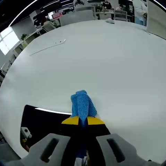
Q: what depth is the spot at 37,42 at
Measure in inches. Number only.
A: 23.2
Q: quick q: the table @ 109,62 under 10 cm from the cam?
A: No
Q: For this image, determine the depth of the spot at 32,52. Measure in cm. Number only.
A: 43.9
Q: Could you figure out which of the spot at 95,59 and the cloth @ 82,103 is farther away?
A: spot at 95,59
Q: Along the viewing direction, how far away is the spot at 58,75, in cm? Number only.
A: 22.1
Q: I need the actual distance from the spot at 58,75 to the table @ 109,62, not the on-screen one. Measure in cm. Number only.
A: 16.6
